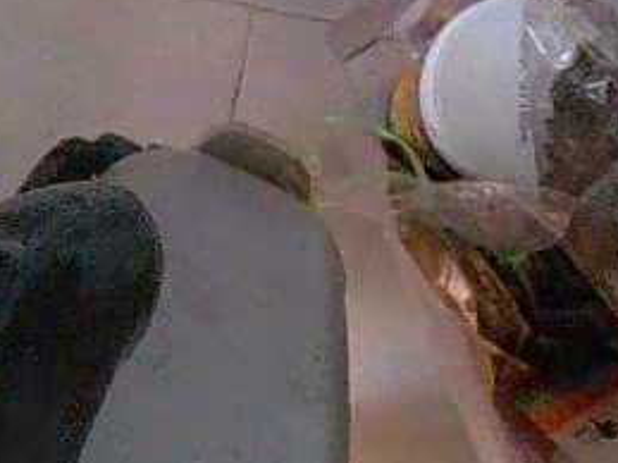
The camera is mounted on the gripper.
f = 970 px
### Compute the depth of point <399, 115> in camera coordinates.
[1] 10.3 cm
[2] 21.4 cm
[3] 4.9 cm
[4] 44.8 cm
[4]

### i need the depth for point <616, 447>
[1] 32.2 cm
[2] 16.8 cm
[1]

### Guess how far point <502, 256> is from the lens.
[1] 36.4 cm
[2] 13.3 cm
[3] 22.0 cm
[1]

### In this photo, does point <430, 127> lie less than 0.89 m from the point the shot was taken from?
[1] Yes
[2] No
[1]

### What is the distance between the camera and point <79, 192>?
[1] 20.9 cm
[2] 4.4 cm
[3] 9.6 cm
[3]

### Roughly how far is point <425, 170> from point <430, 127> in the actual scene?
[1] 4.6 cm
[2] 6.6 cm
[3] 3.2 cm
[3]

